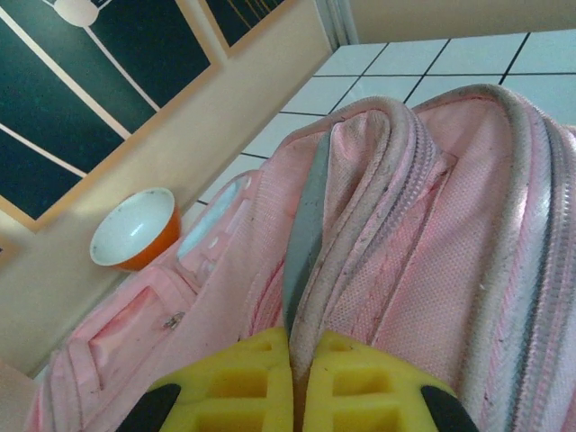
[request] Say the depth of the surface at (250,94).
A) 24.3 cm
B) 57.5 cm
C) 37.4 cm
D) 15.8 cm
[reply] B)
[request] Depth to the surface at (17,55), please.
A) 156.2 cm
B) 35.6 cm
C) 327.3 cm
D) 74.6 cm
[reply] B)
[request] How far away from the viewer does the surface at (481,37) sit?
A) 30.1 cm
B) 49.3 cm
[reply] B)
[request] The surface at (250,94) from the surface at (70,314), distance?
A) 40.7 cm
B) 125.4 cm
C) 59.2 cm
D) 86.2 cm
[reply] A)
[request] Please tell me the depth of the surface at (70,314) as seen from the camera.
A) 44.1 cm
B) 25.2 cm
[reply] A)
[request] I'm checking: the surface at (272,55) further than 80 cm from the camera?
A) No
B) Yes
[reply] A)
